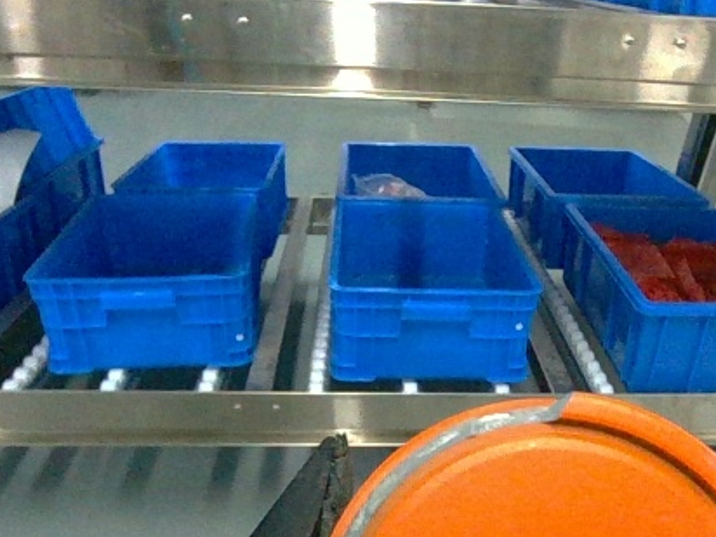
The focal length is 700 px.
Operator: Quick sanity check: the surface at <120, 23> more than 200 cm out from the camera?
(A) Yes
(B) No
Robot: (B)
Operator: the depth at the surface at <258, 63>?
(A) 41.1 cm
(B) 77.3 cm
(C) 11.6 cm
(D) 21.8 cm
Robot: (B)
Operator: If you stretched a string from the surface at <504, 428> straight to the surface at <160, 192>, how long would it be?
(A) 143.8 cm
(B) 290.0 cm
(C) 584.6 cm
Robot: (A)
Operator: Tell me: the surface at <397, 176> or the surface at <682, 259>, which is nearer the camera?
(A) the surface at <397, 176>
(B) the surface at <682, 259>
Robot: (B)
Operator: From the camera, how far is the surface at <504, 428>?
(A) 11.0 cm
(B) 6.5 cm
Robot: (B)
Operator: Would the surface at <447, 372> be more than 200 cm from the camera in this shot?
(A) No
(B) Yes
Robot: (A)
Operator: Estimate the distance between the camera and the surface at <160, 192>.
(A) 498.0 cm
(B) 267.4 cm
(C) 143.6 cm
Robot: (C)
